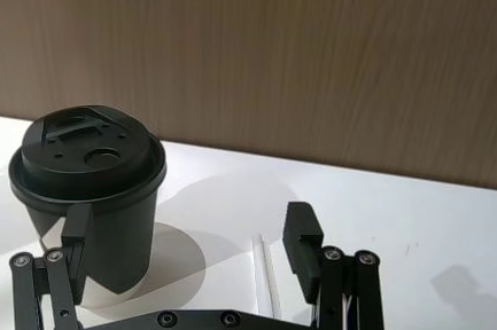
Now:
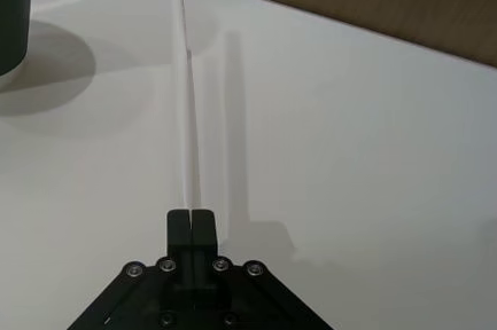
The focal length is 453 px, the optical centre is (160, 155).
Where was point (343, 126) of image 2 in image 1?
[437, 284]
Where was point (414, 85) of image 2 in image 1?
[493, 228]
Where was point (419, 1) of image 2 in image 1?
[474, 151]
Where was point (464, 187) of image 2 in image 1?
out of view
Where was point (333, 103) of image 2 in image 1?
[421, 261]
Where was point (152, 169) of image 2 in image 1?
out of view
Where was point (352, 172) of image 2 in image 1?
out of view
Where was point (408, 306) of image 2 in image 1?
out of view
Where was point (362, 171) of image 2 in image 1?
out of view
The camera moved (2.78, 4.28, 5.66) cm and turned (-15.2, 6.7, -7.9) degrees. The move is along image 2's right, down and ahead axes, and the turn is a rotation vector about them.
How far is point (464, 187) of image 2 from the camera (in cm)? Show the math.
Same point in image 1: out of view, so can't triangulate
Depth by eye ≈ 26.5 cm
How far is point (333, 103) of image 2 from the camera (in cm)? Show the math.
Same point in image 1: (421, 261)
Lens distortion: small
With the camera's turn undone = (421, 261) rotated by (15.2, -6.7, 7.9) degrees = (340, 165)
Shift in y = 165 - 103 = 62 px
Pixels from centre = 165 - 155 = 10 px
Depth = (focal length × move down - pixels from centre × move ahead) / shift = (453 × 4.28 - 10 × 5.66) / 62 = (1938.84 - 56.6) / 62 = 1882.24 / 62 = 30.4 cm
